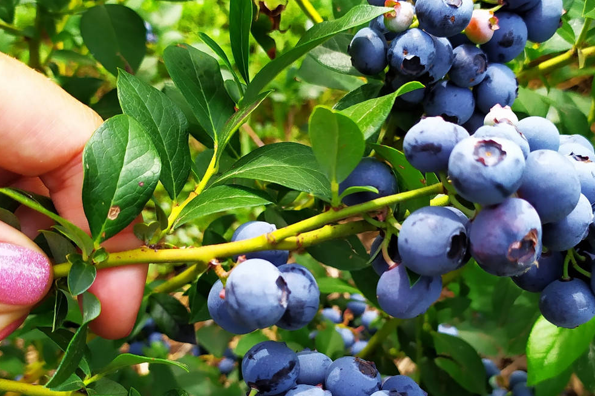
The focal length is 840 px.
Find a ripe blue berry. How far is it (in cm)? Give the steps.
Pixel: (506, 237)
Edges: (490, 272), (523, 199)
Size in the image = √((523 − 490)² + (272 − 199)²) = 80 px
Actual size ≈ 1.5 cm
Depth = focal length × actual size / size in the image = 840 × 1.5 / 80 = 15.8 cm
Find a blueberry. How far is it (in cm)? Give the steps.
Pixel: (486, 168)
Edges: (450, 176), (525, 159)
Size in the image = √((525 − 450)² + (176 − 159)²) = 77 px
Actual size ≈ 1.4 cm
Depth = focal length × actual size / size in the image = 840 × 1.4 / 77 = 15.3 cm
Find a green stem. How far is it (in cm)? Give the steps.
Pixel: (270, 240)
Edges: (56, 274), (440, 190)
Size in the image = √((440 − 56)² + (274 − 190)²) = 393 px
Actual size ≈ 8.5 cm
Depth = focal length × actual size / size in the image = 840 × 8.5 / 393 = 18.2 cm
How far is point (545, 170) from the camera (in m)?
0.158
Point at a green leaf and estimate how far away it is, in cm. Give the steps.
Pixel: (307, 45)
Edges: (241, 105), (384, 8)
Size in the image = √((384 − 241)² + (105 − 8)²) = 173 px
Actual size ≈ 3.6 cm
Depth = focal length × actual size / size in the image = 840 × 3.6 / 173 = 17.5 cm
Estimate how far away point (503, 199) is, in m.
0.155
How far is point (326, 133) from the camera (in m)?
0.165
